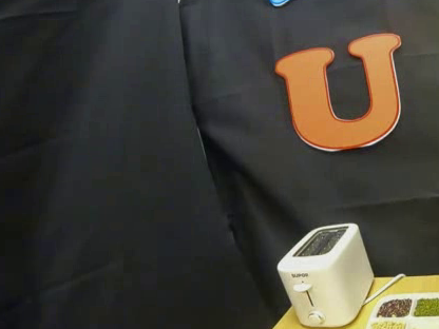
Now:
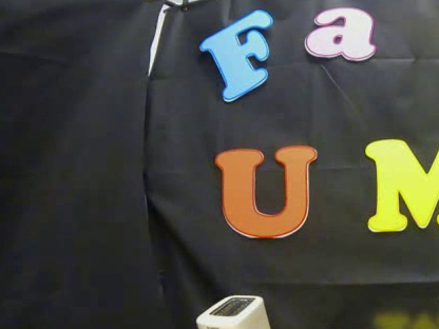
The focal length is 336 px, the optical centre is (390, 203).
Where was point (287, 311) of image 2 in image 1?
[389, 238]
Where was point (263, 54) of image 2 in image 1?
out of view
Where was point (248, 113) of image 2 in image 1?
[306, 12]
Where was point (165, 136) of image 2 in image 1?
[209, 56]
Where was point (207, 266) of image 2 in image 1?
[283, 196]
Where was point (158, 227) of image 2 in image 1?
[218, 161]
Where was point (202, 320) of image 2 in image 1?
[284, 266]
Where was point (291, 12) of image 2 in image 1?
out of view
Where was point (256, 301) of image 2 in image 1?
[350, 229]
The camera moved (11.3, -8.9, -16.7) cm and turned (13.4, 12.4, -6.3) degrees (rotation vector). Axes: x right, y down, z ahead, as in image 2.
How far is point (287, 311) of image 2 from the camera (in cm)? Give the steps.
Same point in image 1: (389, 238)
Lens distortion: too large to triangulate
Depth ≈ 89.5 cm
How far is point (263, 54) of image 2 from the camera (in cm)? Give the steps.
Same point in image 1: out of view, so can't triangulate
Depth ≈ 89.6 cm
